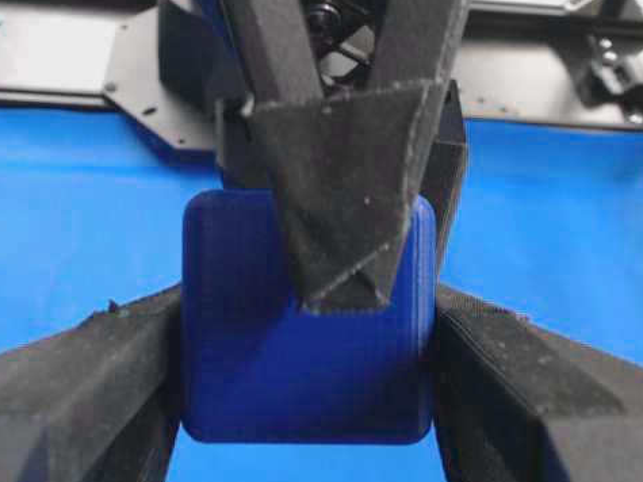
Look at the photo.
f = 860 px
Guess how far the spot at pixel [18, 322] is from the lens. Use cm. Somewhere near 50.2 centimetres.
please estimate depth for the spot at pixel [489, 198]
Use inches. 24.1 inches.
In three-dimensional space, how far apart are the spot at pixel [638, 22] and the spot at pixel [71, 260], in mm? 525 millimetres
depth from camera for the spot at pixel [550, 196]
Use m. That's 0.620 metres.
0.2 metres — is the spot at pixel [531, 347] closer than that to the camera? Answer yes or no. Yes
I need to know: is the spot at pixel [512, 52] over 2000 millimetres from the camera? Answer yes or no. No
